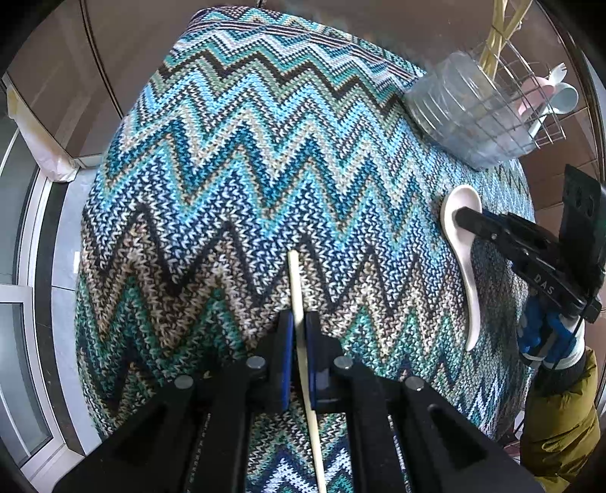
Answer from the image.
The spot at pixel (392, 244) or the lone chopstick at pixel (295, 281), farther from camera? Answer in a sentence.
Given the spot at pixel (392, 244) and the lone chopstick at pixel (295, 281), the farther one from the lens is the spot at pixel (392, 244).

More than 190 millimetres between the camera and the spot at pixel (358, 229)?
No

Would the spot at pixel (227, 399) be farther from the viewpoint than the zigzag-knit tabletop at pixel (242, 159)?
No

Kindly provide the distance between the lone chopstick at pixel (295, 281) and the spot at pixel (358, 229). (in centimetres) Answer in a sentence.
Measured in 3D, the distance from the lone chopstick at pixel (295, 281) to the spot at pixel (358, 229) is 5.6 centimetres.

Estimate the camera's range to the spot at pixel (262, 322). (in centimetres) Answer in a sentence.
From where the picture was taken, the spot at pixel (262, 322) is about 11.9 centimetres away.

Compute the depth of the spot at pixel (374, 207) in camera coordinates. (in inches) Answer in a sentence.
The range from the camera to the spot at pixel (374, 207) is 6.1 inches.

